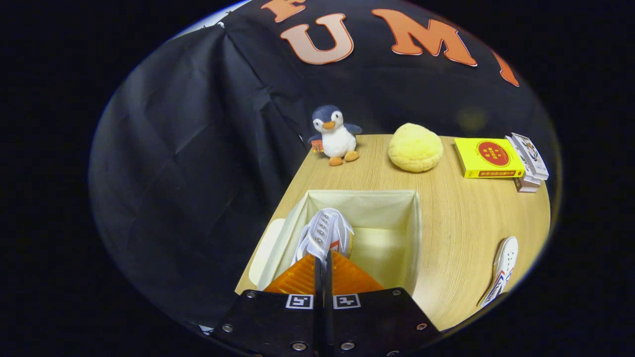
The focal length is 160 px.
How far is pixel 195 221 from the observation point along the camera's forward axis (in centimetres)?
53.9

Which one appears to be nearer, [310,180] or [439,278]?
[439,278]

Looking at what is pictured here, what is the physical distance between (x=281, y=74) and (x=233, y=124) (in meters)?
0.371

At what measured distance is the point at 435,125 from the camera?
1.677 feet

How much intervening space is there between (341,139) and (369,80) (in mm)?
332

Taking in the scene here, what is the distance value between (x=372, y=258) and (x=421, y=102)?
63.7 cm

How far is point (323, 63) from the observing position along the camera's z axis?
19.65 inches

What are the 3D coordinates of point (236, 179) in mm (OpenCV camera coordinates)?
(-430, -32, 726)

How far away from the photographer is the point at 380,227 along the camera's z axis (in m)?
0.321

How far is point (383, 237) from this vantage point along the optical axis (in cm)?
31.7

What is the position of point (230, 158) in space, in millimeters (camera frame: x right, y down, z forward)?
(-445, -147, 688)

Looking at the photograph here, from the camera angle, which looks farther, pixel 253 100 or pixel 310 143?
pixel 253 100

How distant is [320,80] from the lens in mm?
581

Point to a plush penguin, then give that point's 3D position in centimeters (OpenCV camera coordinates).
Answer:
[333,135], at (3.3, -18.1, 49.4)

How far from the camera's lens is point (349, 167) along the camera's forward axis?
0.537 metres

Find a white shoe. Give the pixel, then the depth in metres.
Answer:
(325, 230), 0.163 metres

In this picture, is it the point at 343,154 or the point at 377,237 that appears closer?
the point at 377,237

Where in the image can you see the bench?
[461,223]

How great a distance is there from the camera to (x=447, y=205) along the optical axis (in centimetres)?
32.1

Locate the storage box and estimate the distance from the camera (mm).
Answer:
(364,201), 246 mm

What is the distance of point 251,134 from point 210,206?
1.500ft
